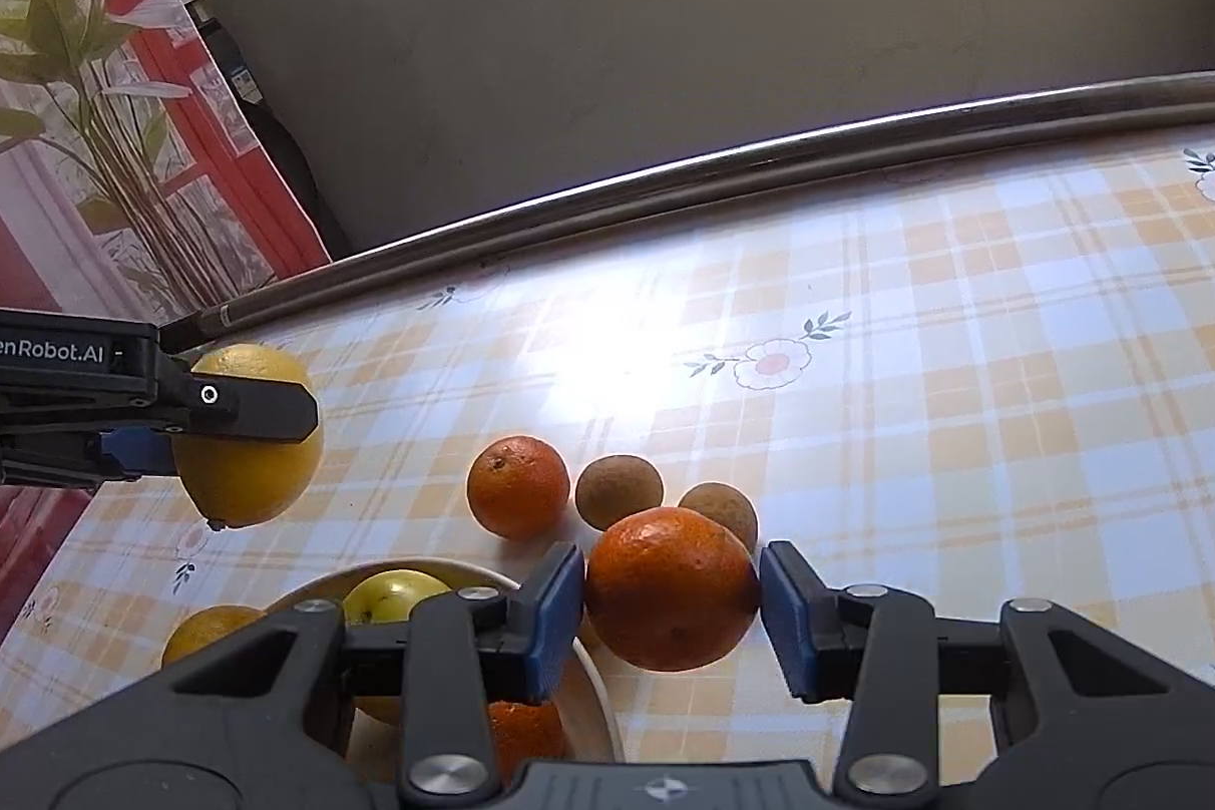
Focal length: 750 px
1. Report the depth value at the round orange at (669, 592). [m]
0.122 metres
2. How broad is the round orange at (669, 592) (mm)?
30 millimetres
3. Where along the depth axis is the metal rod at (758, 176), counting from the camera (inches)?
15.9 inches
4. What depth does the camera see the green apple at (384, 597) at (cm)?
20.2 centimetres
